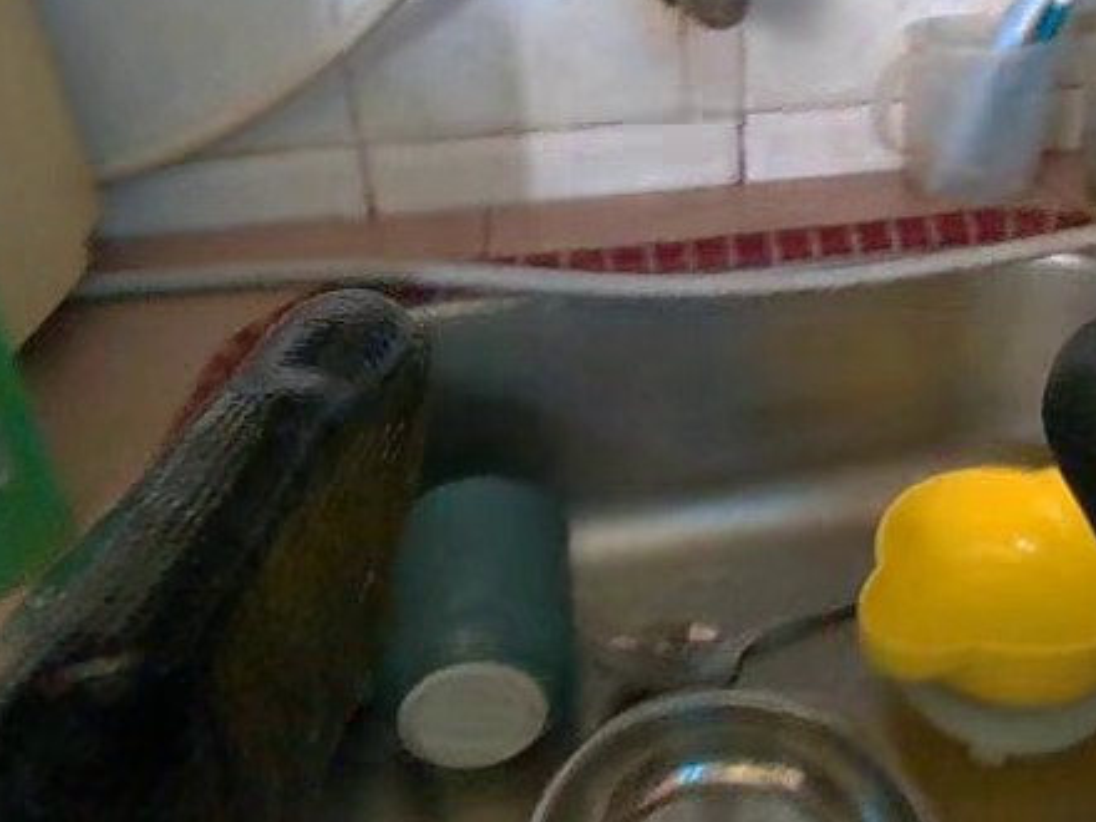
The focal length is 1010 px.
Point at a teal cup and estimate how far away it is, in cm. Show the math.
Location: (474, 621)
Endpoints: (477, 477), (477, 768)
Apparent span = 768 - 477 = 291 px
Real span ≈ 11.5 cm
Depth = focal length × real span / apparent span = 1010 × 11.5 / 291 = 39.9 cm
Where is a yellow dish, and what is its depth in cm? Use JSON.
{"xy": [992, 596], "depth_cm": 40.9}
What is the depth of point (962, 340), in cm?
47.2
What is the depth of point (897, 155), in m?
0.513
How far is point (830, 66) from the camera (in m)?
0.506
